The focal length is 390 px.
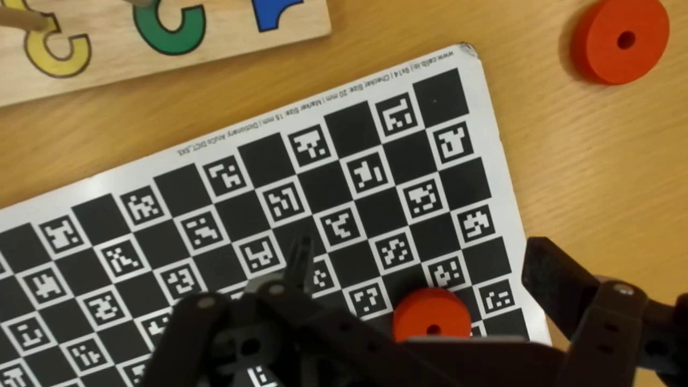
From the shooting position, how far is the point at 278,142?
0.170 meters

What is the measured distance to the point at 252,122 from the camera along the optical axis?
0.550 ft

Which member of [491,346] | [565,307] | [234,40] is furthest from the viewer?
[234,40]

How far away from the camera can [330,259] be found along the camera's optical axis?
0.187 metres

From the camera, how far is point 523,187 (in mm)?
187

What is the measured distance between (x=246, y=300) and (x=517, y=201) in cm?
13.5

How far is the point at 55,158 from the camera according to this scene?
17.3 cm

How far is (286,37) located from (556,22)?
0.363 feet

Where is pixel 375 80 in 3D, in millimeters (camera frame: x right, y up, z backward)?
(12, 48, -164)

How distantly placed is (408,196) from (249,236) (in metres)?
0.075

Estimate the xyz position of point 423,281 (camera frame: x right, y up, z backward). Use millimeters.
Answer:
(38, -41, -192)

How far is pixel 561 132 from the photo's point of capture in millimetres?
179

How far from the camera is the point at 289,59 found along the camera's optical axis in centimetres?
16.3

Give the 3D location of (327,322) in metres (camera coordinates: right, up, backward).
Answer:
(-0.004, -0.030, -0.093)

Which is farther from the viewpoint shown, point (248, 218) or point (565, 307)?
point (248, 218)

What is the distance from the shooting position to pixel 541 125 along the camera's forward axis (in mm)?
177

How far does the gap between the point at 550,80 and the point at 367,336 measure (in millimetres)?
143

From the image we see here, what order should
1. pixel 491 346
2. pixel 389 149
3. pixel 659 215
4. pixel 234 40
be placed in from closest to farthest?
1. pixel 491 346
2. pixel 234 40
3. pixel 389 149
4. pixel 659 215

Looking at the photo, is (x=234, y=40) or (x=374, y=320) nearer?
(x=234, y=40)

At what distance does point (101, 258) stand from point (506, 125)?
193 millimetres

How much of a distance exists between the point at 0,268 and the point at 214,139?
0.386 feet

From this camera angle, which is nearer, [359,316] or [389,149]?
[389,149]

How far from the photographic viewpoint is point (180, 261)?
7.22 inches
